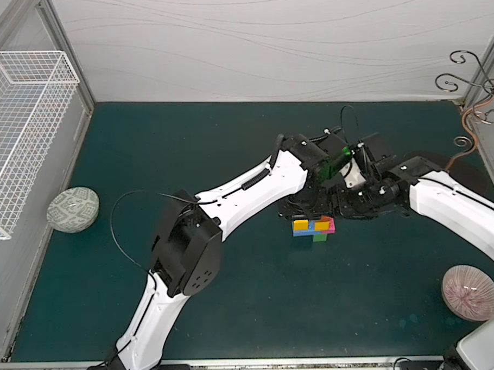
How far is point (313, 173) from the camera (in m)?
0.641
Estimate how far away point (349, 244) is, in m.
0.939
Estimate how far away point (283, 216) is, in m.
0.791
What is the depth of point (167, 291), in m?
0.557
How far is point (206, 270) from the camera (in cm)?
53.2
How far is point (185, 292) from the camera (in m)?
0.535
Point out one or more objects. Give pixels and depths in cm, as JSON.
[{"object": "green mat", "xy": [412, 285], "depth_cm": 84.2}, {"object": "copper curled hook stand", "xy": [492, 90], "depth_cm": 82.5}, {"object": "pink patterned round bowl", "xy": [472, 294], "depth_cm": 84.7}]
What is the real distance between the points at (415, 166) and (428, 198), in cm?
7.4
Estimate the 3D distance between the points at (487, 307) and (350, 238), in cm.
30.6
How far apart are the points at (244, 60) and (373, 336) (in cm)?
76.5
